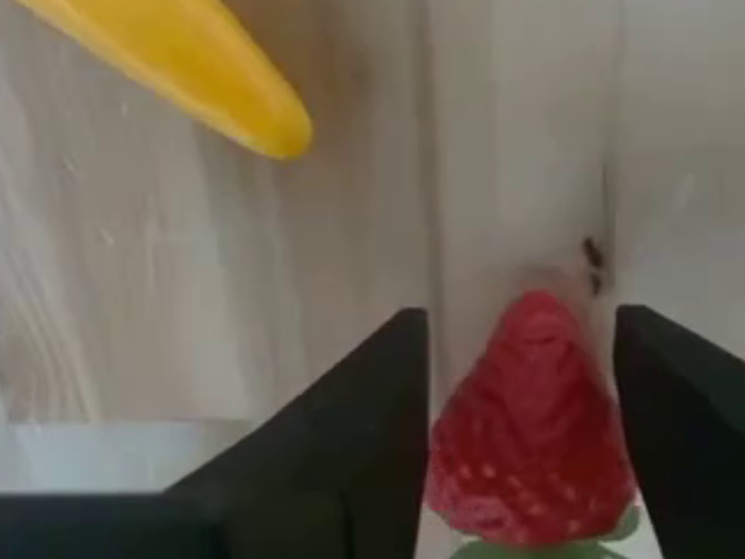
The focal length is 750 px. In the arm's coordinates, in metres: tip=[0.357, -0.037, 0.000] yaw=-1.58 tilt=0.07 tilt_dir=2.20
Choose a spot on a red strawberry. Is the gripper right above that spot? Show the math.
Red strawberry: at (517, 428)
Going straight down, the gripper lands at: (522, 333)
Offset right in the image ~ -0.001 m
Offset up in the image ~ -0.008 m
Image right, in the arm's axes = (cos(yaw), sin(yaw)) = (cos(-1.58), sin(-1.58)) = (-0.009, -1.000)
Image up, in the arm's axes = (-sin(yaw), cos(yaw)) = (1.000, -0.009)
Move = offset right * image right + offset up * image up = -0.001 * (-0.009, -1.000) + (-0.008) * (1.000, -0.009) = (-0.008, 0.001) m
Goal = tip + move = (0.357, -0.037) + (-0.008, 0.001) = (0.349, -0.036) m
Length of the move = sqrt((-0.008)**2 + 0.001**2) = 0.008 m
Lined up (within 0.02 m)? 0.008 < 0.02, so yes
